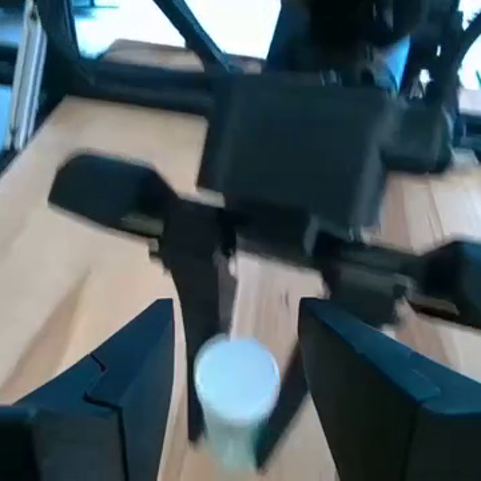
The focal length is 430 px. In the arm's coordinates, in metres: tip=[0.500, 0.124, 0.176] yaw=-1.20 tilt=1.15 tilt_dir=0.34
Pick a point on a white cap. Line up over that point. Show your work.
White cap: pixel (237, 369)
Spot straight below the gripper: (235, 363)
Error right in the image: about 0.001 m
Error up in the image: about -0.001 m
Image right, in the arm's axes = (cos(yaw), sin(yaw)) = (cos(-1.20), sin(-1.20)) = (0.362, -0.932)
Image up, in the arm's axes = (-sin(yaw), cos(yaw)) = (0.932, 0.362)
Move = error right * image right + error up * image up = 0.001 * (0.362, -0.932) + (-0.001) * (0.932, 0.362) = (-0.001, -0.001) m
New position = tip + move = (0.500, 0.124) + (-0.001, -0.001) = (0.499, 0.123) m
Length of the move = sqrt((-0.001)^2 + (-0.001)^2) = 0.001 m
Lined up before the move (within 0.02 m)? 0.001 < 0.02, so yes
